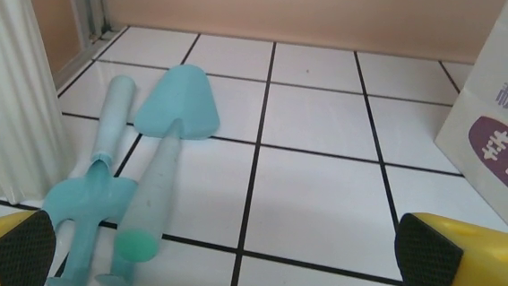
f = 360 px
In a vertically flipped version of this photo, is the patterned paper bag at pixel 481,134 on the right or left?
Right
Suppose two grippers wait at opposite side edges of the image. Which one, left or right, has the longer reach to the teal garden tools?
Right
